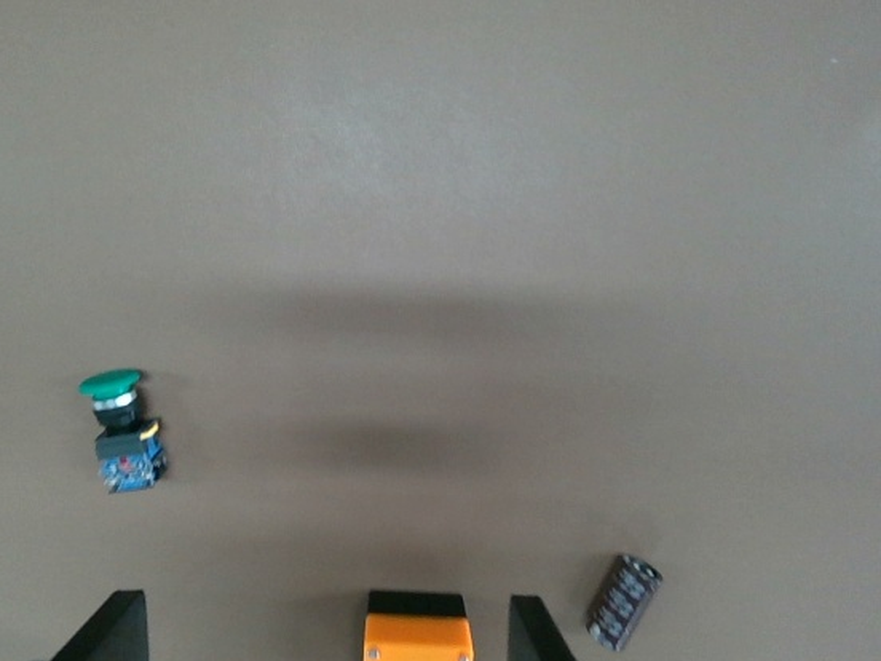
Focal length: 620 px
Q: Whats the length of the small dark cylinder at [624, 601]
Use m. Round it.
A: Best guess, 0.07 metres.
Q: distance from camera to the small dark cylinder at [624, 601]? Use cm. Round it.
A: Somewhere near 43 centimetres.
